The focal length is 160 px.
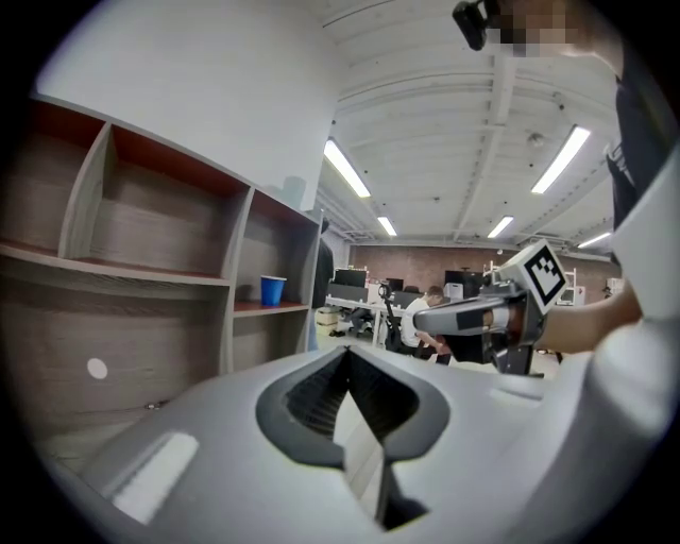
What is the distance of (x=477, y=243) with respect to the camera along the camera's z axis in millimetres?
3695

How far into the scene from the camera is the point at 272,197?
13.77 inches

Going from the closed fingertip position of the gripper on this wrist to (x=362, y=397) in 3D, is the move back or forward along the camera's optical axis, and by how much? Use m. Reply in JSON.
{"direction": "back", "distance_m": 0.025}

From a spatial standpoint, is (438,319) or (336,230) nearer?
(438,319)

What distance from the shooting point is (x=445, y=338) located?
171 mm

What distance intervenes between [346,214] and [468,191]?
268.5 centimetres

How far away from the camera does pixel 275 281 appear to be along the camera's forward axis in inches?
16.12

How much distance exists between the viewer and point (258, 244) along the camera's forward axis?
465 mm

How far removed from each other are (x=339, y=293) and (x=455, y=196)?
2.857 metres

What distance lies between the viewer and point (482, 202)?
2.418 meters

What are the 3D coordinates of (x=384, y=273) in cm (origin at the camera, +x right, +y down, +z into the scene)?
(125.3, 4.8, 474.1)

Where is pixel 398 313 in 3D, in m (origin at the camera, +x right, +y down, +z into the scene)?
(0.778, 0.580, 2.107)

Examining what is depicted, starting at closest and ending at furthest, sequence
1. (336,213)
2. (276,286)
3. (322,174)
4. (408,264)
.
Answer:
(276,286) < (322,174) < (336,213) < (408,264)

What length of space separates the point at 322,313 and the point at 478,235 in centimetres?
439.4

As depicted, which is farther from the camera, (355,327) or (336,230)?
(336,230)

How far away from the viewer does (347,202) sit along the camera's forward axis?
3.475 meters

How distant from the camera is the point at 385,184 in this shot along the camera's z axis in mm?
2650

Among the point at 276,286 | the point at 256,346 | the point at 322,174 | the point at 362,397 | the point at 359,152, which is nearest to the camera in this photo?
the point at 362,397

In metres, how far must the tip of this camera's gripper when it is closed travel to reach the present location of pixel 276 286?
0.358

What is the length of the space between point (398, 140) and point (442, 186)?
49.78 inches

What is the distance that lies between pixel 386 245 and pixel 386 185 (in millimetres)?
2303

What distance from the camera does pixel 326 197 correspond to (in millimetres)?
3086

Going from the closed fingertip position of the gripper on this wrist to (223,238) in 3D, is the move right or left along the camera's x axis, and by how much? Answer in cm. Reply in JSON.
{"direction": "left", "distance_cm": 29.2}

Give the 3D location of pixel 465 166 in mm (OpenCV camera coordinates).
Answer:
(1801, -1548, 1743)

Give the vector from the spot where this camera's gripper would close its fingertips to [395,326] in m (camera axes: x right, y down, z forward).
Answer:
(0.568, 0.540, 1.530)

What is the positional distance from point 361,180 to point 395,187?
102.9 centimetres

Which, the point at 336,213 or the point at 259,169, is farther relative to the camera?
the point at 336,213
